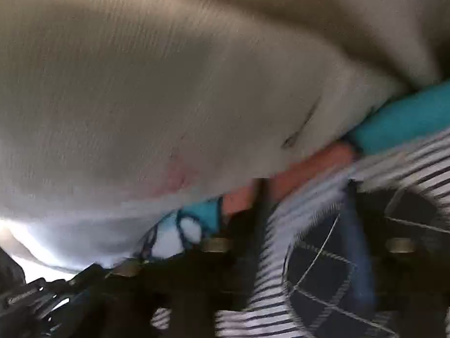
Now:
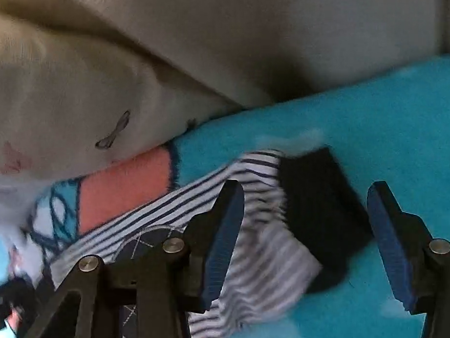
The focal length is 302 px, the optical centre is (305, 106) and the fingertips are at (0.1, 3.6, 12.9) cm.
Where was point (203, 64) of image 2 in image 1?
[403, 34]
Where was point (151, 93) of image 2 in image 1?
[341, 75]
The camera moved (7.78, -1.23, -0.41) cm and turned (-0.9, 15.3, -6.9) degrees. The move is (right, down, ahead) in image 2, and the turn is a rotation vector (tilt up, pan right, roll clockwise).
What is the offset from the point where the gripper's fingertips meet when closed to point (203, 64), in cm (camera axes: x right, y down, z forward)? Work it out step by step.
Match in image 1: (403, 34)
Lens distortion: too large to triangulate
Depth by eye ≈ 17.5 cm
Right of the camera ≈ -6.2 cm
Down from the camera ≈ -2.5 cm
Offset = (right, down, depth) − fingertips = (-6.2, -2.5, 17.5) − (0.1, 3.6, 12.9) = (-6.3, -6.1, 4.6) cm
Would closing now pinch that exact spot? no
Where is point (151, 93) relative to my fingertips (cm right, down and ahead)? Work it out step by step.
Match in image 1: (341, 75)
Lens distortion: too large to triangulate
Depth by eye ≈ 18.2 cm
Right of the camera ≈ -10.2 cm
Down from the camera ≈ -0.9 cm
Offset = (right, down, depth) − fingertips = (-10.2, -0.9, 18.2) − (0.1, 3.6, 12.9) = (-10.3, -4.5, 5.3) cm
Would closing now pinch that exact spot? no
